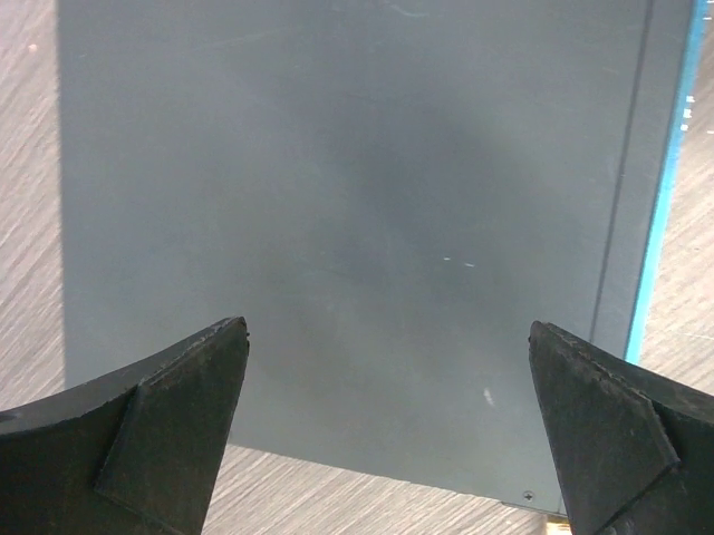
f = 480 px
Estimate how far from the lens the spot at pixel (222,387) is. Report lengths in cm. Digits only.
13.1
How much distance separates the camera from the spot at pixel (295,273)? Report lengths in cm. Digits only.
23.2
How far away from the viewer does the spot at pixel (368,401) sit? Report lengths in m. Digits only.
0.232
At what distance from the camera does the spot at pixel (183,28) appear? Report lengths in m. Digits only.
0.229
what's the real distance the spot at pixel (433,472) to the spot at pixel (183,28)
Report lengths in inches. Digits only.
9.4
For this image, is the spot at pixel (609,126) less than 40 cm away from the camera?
Yes
